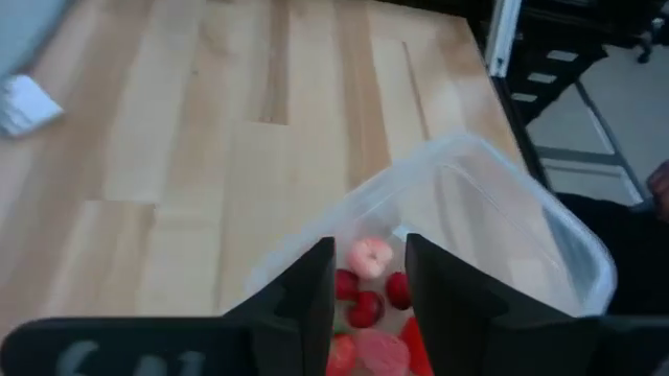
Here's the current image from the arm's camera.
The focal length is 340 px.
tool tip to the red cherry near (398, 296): 12.1 centimetres
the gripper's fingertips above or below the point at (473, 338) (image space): above
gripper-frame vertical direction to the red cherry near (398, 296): down
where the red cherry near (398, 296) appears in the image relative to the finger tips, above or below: below
